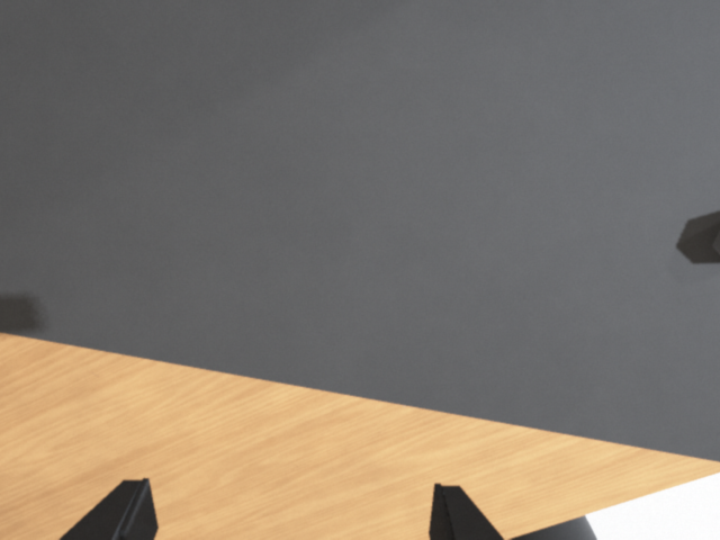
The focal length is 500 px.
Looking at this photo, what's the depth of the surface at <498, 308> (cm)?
21.8 centimeters, roughly.
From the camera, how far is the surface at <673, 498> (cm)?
Roughly 109.7 centimeters from the viewpoint.
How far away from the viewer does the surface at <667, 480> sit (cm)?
It's roughly 25.6 centimeters from the lens.
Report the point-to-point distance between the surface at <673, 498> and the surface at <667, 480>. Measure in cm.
approx 104.7 centimeters
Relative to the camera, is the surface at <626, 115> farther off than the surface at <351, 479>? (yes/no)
no
